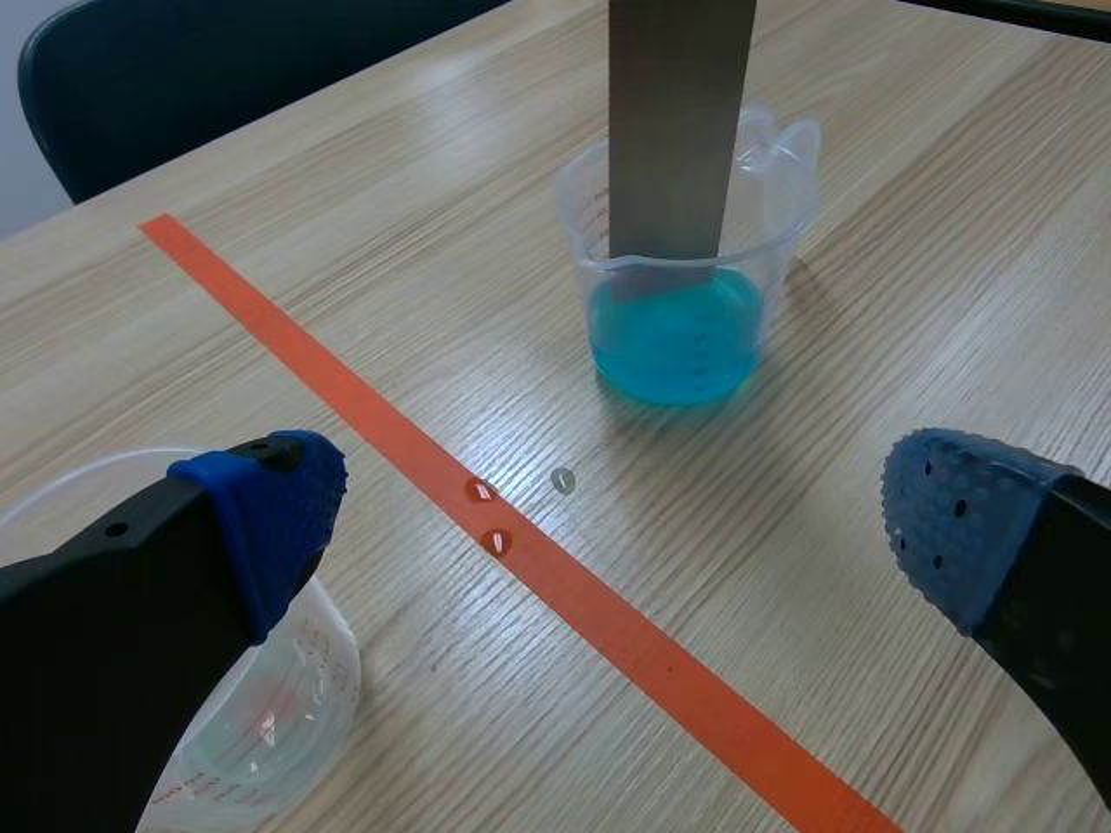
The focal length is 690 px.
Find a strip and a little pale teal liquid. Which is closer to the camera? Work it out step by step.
Strip: pixel (723, 721), depth ≈ 21.2 cm
Little pale teal liquid: pixel (681, 346), depth ≈ 26.0 cm
Compare the depths: 21.2 < 26.0
Closer: strip
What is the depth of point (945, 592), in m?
0.097
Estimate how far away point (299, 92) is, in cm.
55.4
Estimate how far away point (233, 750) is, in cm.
16.7
